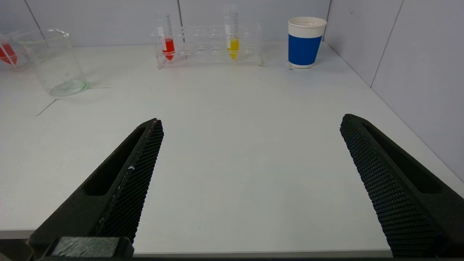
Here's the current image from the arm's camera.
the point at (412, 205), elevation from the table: 149 millimeters
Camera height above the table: 214 millimeters
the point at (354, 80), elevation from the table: 0 millimeters
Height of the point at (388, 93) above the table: 16 millimeters
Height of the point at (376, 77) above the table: 23 millimeters
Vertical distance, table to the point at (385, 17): 116 millimeters
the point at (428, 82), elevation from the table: 68 millimeters
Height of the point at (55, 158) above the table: 0 millimeters
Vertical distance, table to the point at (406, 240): 138 millimeters
